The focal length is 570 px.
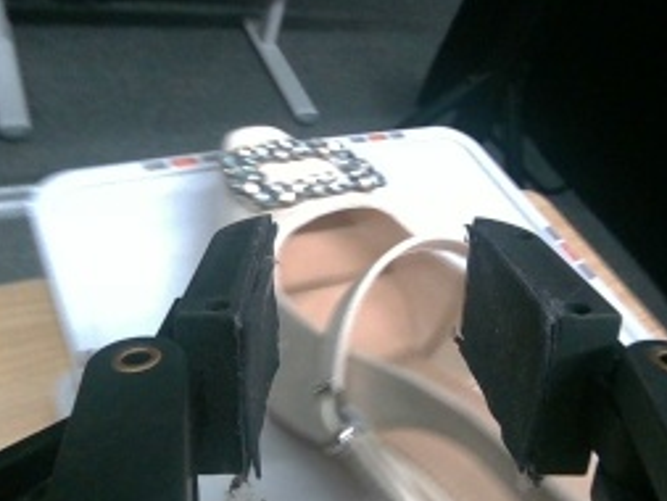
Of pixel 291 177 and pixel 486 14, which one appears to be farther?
pixel 486 14

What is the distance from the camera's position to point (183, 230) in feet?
0.752

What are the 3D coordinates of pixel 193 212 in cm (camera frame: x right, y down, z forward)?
(-5.8, -1.6, 23.4)

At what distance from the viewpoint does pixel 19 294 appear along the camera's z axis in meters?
0.377

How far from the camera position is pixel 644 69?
1071 mm

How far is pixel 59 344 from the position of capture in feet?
1.189

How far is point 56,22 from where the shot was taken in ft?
5.331

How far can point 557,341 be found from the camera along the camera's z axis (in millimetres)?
76

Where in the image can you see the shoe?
(328,270)

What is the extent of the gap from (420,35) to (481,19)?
0.853 metres

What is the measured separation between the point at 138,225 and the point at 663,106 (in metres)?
1.093

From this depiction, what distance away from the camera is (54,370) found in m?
0.350

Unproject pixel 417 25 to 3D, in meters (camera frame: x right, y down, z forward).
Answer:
(0.339, -0.911, 2.313)

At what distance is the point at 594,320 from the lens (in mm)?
75

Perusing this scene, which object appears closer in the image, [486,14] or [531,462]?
[531,462]

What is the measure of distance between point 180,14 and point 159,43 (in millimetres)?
207

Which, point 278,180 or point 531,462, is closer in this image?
point 531,462
